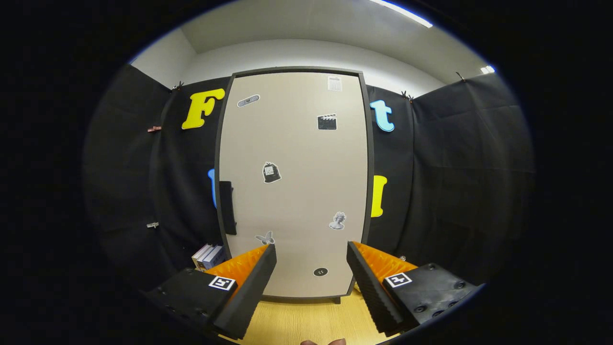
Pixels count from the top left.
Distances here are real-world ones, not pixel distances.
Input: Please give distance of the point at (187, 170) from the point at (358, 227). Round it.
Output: 36 inches.
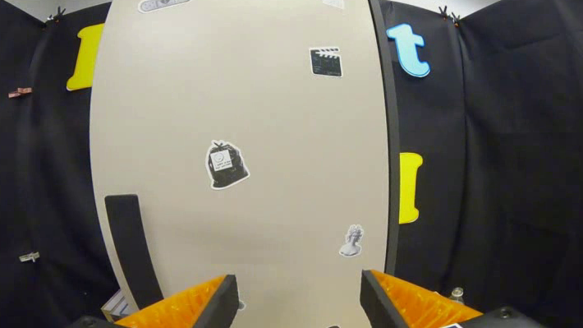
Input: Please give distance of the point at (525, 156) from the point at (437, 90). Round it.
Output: 20 inches.
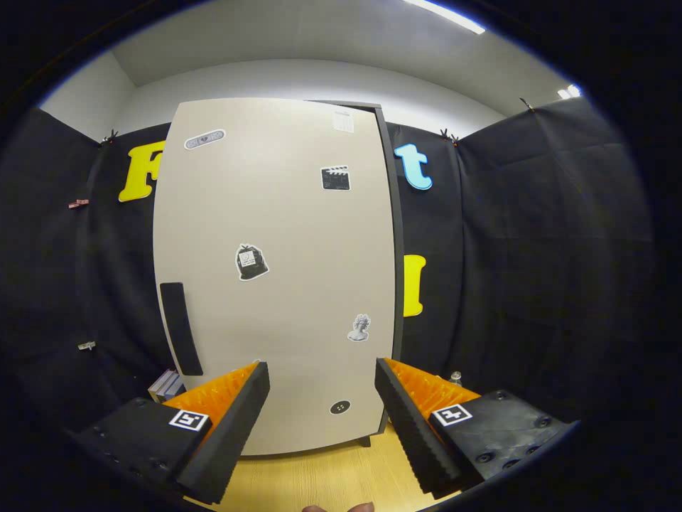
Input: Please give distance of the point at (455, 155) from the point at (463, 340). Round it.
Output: 47 inches.
